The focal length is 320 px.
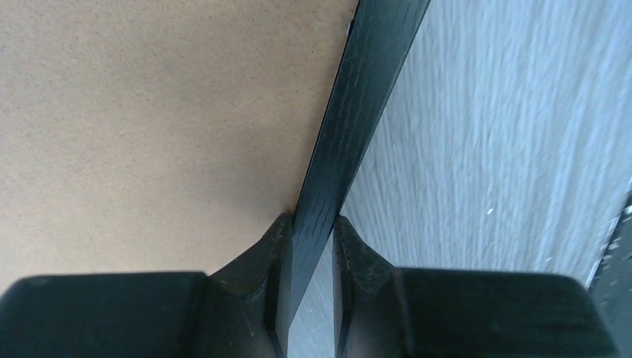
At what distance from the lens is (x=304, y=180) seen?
146mm

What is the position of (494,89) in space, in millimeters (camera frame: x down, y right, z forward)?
(-35, 69, 123)

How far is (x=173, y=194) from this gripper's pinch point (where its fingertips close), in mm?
70

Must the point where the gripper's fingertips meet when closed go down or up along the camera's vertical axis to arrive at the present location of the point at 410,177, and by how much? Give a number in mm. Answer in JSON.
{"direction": "up", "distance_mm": 20}

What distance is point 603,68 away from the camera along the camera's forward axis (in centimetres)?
11.5

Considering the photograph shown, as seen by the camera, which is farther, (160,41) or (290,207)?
(290,207)

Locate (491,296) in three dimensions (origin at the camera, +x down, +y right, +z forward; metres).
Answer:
(0.012, 0.018, 0.033)

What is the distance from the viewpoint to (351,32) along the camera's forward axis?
0.106 m

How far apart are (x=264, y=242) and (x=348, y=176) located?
5.6cm

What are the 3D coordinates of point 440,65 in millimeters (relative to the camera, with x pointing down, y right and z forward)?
(-43, 47, 120)

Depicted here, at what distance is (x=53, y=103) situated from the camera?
13.3 centimetres

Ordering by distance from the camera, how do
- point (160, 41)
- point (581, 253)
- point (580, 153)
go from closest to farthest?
point (160, 41), point (580, 153), point (581, 253)

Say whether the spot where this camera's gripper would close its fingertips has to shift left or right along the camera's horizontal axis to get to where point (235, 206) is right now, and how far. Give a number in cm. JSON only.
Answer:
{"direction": "left", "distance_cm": 3.7}

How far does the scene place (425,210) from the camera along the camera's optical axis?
0.541 ft

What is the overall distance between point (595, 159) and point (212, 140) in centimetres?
16.6

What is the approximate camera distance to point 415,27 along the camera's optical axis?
4.22 inches

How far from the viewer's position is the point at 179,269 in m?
0.193

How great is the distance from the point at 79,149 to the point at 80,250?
0.078m

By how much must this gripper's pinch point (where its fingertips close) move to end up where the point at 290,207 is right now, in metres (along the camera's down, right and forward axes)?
(-0.005, -0.010, 0.010)

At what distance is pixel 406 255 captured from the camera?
0.188 m

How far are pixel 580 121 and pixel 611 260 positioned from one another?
0.097 meters

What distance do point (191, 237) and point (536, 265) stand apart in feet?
0.644

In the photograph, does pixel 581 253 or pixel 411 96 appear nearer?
pixel 411 96

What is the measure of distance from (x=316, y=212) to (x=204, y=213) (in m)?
0.059

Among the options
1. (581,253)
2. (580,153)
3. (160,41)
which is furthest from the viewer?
(581,253)

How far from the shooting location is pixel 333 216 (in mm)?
156

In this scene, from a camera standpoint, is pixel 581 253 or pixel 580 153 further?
pixel 581 253
